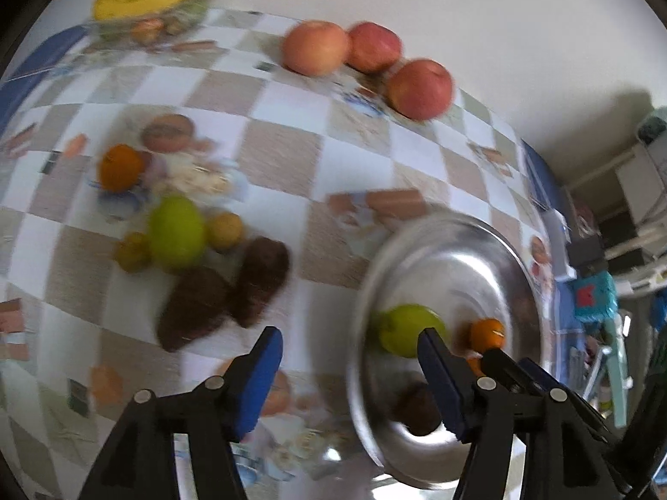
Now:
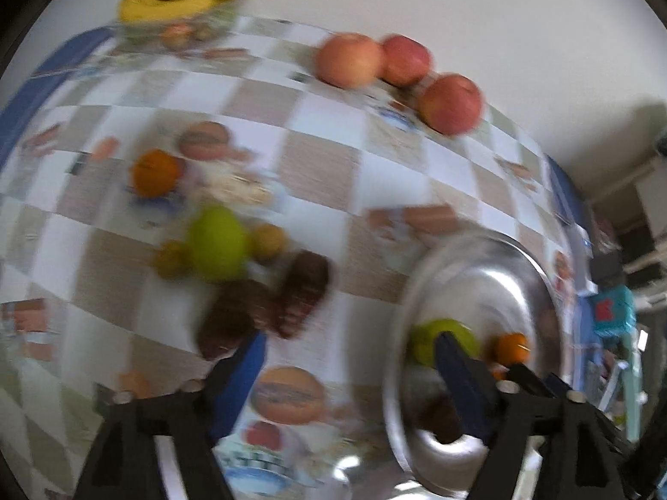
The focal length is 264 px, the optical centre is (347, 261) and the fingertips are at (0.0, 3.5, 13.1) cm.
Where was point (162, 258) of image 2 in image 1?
[123, 250]
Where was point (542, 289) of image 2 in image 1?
[517, 274]
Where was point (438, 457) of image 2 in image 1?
[412, 448]
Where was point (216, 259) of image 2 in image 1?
[174, 249]
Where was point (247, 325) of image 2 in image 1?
[205, 313]
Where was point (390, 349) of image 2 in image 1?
[352, 336]
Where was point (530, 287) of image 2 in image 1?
[503, 271]
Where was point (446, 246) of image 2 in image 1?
[410, 230]
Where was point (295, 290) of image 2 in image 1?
[252, 277]
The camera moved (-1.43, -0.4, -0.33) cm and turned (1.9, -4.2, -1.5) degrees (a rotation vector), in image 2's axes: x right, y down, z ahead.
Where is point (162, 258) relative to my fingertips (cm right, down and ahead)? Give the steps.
Same point in image 1: (123, 250)
Lens distortion: too large to triangulate
Depth ~ 13.3 cm
Right of the camera ~ -11.4 cm
Down from the camera ~ -0.2 cm
From the fingertips = (right, down, depth) - fingertips = (-11.4, -0.2, 13.3) - (0.0, 3.5, 13.1) = (-11.4, -3.7, 0.2) cm
Between the fingers? no
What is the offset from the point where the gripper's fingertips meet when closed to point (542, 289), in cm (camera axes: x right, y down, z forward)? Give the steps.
Same point in image 1: (517, 274)
Lens distortion: too large to triangulate
Depth ~ 23.0 cm
Right of the camera ~ 21.5 cm
Down from the camera ~ 3.1 cm
From the fingertips = (right, down, depth) - fingertips = (21.5, 3.1, 23.0) - (0.0, 3.5, 13.1) = (21.5, -0.4, 9.9) cm
Between the fingers? no
